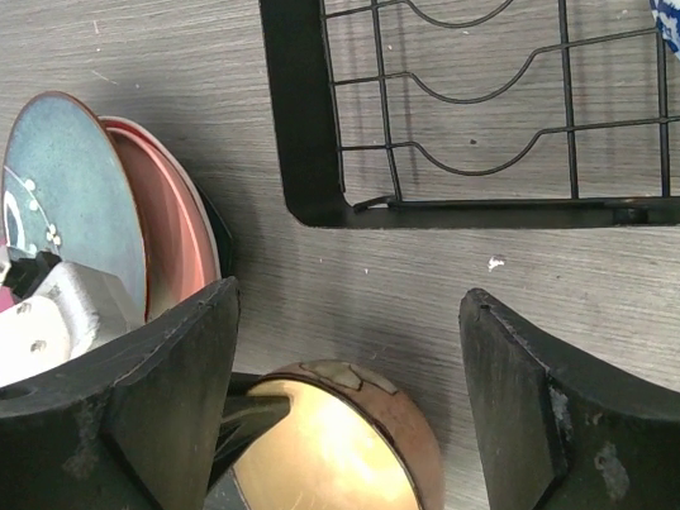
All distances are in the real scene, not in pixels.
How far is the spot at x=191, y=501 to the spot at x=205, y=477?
Approximately 1.0 cm
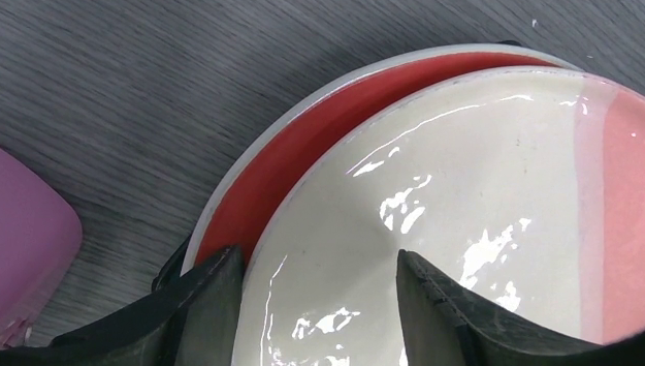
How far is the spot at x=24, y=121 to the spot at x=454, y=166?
Approximately 14.8 cm
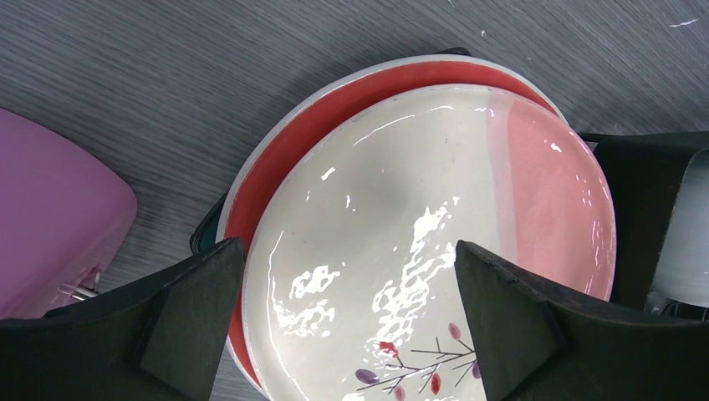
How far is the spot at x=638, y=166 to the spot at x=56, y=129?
Approximately 29.1 cm
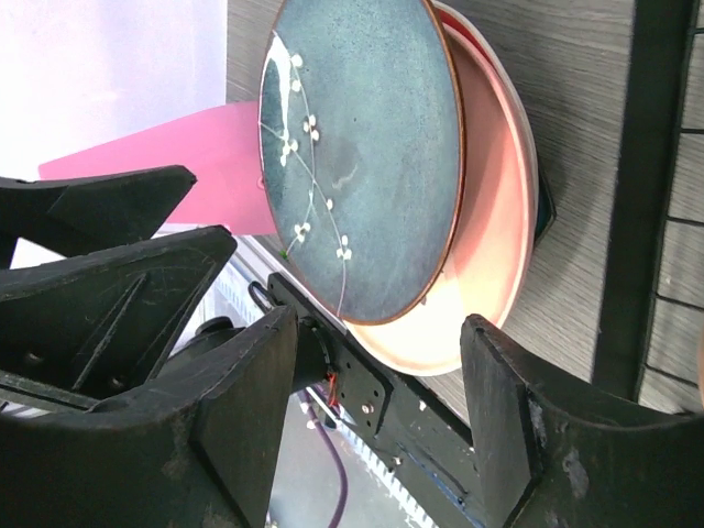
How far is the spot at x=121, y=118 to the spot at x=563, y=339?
Approximately 53.0 cm
